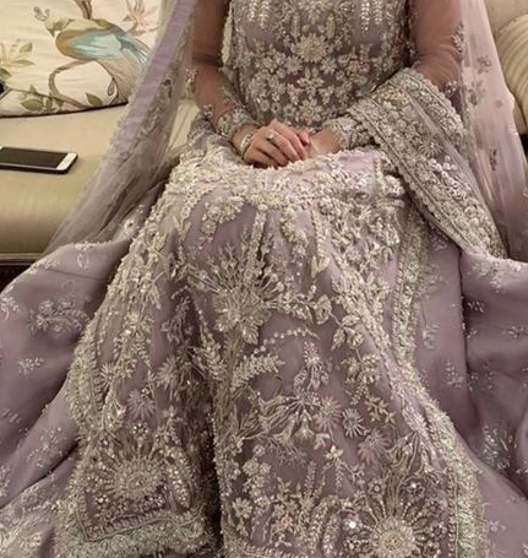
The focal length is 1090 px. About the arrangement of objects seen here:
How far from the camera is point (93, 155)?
2.44 metres

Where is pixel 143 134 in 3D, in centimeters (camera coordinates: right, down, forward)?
(-22, -27, 205)

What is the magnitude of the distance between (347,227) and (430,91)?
358 millimetres

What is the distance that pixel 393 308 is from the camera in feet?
6.05

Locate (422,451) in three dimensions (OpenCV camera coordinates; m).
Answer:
(0.24, 0.26, 1.64)

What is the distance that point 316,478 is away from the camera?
1641 mm

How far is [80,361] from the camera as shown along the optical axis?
188 centimetres

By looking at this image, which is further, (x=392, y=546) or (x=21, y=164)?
(x=21, y=164)

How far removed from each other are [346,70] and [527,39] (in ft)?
2.49

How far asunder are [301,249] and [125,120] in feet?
1.86

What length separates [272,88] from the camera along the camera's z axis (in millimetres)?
2051

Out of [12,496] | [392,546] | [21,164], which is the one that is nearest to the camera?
[392,546]

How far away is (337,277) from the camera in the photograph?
1666mm

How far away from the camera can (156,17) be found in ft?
9.30

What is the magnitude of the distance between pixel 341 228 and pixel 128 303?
14.3 inches

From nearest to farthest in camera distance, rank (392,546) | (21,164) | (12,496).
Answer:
(392,546)
(12,496)
(21,164)

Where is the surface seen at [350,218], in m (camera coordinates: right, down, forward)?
(0.14, -0.10, 1.79)

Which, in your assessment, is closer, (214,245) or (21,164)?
(214,245)

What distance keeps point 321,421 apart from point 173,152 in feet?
2.54

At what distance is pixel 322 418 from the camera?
1638mm

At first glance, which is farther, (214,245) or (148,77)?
(148,77)

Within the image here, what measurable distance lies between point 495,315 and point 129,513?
72cm

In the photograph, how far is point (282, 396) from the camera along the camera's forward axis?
1646 mm
